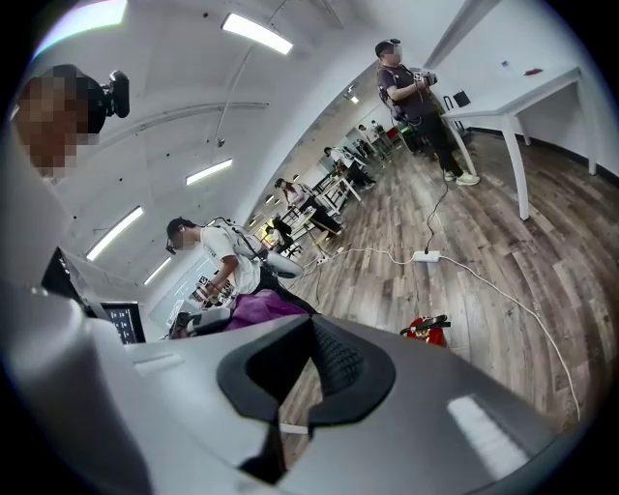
closest between the spot at pixel (280,147) and the spot at pixel (398,275): spot at pixel (398,275)
the spot at pixel (245,276) camera depth (meters): 1.01
measured depth of the spot at pixel (337,242) (meters): 2.64
the spot at pixel (289,307) range from camera (meters): 0.22
deeper of the spot at pixel (400,231) and the spot at pixel (309,267): spot at pixel (309,267)
